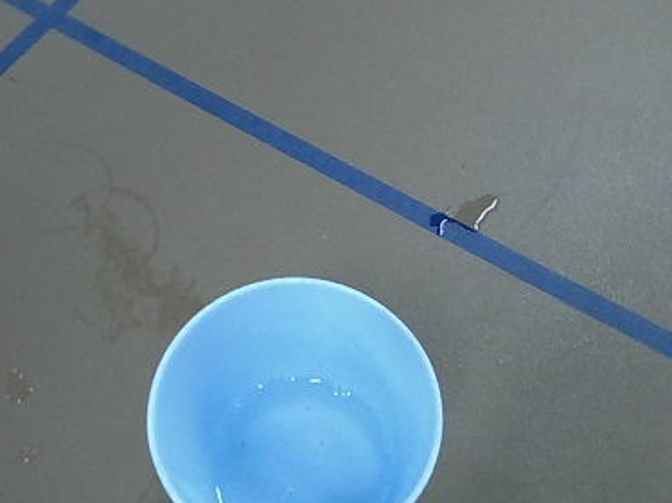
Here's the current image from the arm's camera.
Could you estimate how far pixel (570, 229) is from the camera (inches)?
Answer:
around 13.4 inches
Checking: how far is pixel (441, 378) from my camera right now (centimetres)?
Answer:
around 31.0 centimetres
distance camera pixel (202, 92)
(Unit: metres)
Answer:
around 0.384 metres
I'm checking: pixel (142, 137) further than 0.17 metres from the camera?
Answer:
yes
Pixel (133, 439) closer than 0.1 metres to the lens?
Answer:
no
